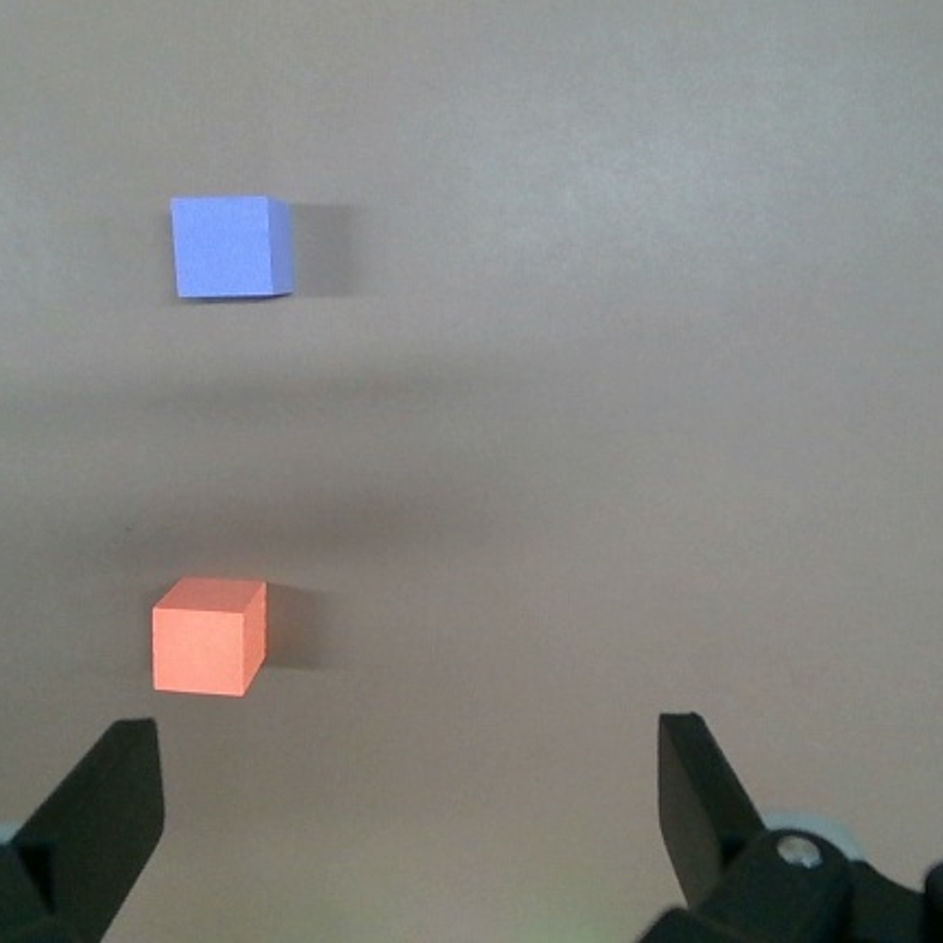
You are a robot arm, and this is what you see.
### Which way should the gripper drift, left or right, to bump into the orange block at pixel [210, 621]? Return JSON.
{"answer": "left"}

### Which side of the orange block at pixel [210, 621] would you tap to send it toward the middle of the picture, right or left? Return JSON.
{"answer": "left"}

### If fog creeps into the image from the top edge, which of the blue block at pixel [230, 239] or the orange block at pixel [210, 621] is swallowed first? Return JSON.
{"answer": "the blue block"}

### If someone crossed the blue block at pixel [230, 239] over to the gripper's opposite side, would it move left or right as seen by the camera? Return JSON.
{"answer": "right"}

